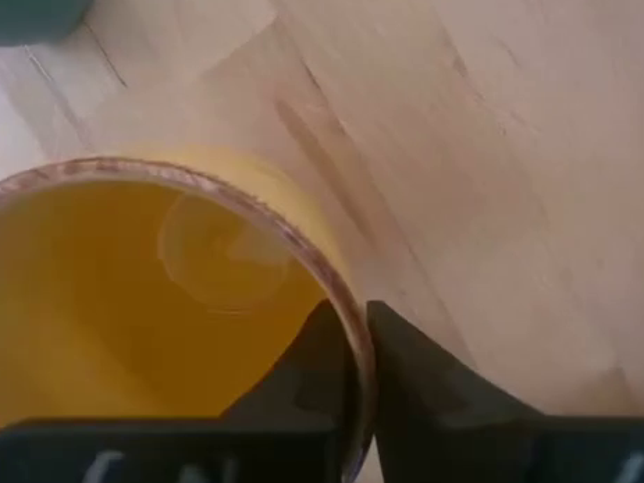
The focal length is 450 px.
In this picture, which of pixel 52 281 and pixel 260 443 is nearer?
pixel 260 443

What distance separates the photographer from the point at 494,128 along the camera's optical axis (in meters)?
0.15

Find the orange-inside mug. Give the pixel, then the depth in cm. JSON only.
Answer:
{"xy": [111, 326], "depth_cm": 13.2}

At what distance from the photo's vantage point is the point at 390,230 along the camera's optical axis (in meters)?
0.17

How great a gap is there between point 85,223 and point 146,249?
29 mm

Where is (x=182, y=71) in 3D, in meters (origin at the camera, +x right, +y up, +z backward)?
(-0.053, 0.064, -0.170)

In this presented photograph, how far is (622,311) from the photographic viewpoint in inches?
6.44

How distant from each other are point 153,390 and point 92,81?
124mm

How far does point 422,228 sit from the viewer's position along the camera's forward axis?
16.9cm

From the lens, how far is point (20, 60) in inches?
7.12

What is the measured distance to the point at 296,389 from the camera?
0.204 ft

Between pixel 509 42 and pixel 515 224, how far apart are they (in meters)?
0.06

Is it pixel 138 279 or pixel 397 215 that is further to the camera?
pixel 397 215

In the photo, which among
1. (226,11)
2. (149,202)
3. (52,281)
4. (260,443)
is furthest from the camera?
(226,11)

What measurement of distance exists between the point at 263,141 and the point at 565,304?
128mm

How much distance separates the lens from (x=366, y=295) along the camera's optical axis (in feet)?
0.59

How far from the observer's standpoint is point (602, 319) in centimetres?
16.5

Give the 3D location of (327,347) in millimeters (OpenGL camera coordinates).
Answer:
(1, -18, -76)
